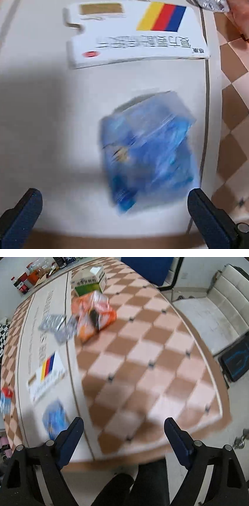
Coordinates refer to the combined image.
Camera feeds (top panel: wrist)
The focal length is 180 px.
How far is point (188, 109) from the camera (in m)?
0.170
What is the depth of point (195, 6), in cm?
17.3
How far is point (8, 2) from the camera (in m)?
0.136
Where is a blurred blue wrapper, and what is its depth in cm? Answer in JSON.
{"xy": [148, 150], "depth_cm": 14.7}
